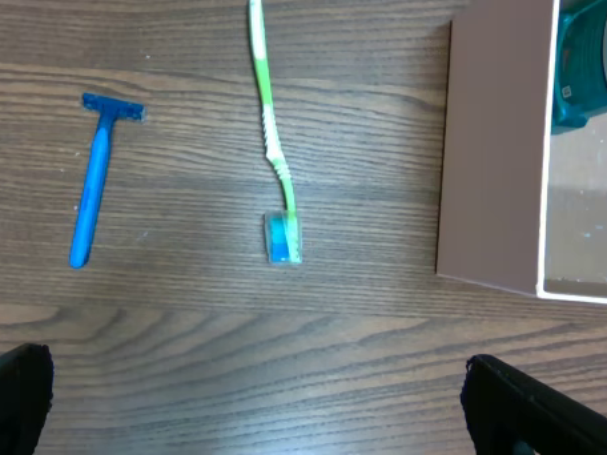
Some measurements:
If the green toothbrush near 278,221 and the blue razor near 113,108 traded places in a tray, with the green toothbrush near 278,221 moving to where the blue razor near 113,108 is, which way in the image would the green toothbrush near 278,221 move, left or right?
Left.
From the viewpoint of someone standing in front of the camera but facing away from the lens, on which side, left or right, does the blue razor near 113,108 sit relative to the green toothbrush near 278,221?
Left.
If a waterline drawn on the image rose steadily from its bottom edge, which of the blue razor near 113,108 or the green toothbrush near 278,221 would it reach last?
The blue razor.
